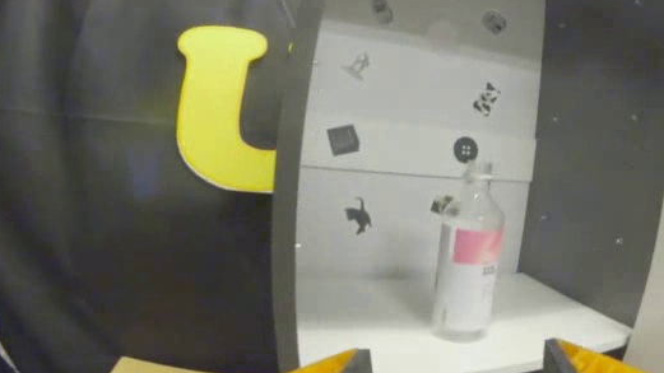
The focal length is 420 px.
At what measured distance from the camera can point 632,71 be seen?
364 millimetres

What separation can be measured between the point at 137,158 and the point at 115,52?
22.4 cm

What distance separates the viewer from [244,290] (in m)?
0.732

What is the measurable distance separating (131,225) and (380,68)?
0.538 metres

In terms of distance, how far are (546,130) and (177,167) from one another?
2.034ft

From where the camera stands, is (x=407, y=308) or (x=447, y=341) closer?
(x=447, y=341)

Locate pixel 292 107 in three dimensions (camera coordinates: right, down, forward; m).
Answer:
(-0.025, -0.053, 0.243)

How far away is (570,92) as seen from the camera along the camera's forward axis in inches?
19.24

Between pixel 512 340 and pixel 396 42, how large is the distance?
1.534 ft

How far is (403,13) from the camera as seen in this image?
0.537 meters

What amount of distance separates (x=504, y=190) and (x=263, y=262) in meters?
0.443

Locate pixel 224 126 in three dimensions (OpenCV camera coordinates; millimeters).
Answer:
(-192, -112, 695)

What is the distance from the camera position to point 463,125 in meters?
0.565

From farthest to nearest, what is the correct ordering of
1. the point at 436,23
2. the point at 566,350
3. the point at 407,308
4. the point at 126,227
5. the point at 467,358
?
1. the point at 126,227
2. the point at 436,23
3. the point at 407,308
4. the point at 467,358
5. the point at 566,350

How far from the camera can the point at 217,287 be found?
72.4cm

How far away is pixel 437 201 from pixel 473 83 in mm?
209

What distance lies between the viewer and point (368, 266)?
59.0 cm

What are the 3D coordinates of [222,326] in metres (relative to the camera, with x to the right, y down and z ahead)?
(-0.230, 0.305, 0.737)

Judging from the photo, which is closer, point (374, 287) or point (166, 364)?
point (374, 287)

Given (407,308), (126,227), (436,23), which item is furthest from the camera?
(126,227)

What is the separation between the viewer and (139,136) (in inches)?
26.55

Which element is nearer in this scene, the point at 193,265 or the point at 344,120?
the point at 344,120

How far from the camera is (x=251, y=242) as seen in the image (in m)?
0.721
